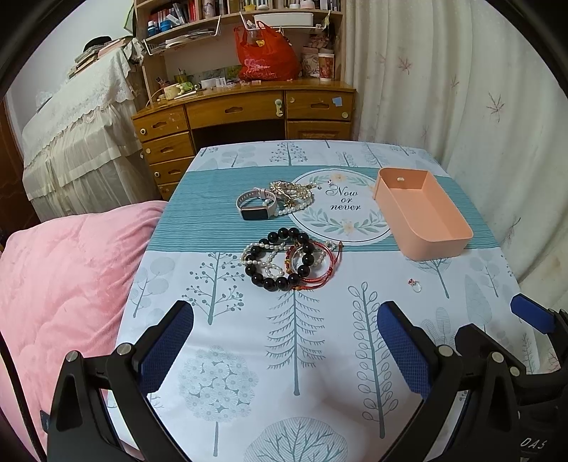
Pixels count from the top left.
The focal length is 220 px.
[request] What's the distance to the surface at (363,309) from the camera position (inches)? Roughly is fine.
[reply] Around 9 in
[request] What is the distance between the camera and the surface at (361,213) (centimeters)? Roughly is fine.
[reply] Around 34 cm
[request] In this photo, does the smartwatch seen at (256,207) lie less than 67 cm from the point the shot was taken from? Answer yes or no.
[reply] Yes
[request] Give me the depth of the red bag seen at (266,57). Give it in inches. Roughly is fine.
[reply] Around 31 in
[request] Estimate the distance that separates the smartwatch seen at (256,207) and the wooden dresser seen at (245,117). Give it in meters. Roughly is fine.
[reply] Around 0.84 m
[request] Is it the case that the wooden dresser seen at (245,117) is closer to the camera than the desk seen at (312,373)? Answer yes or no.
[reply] No
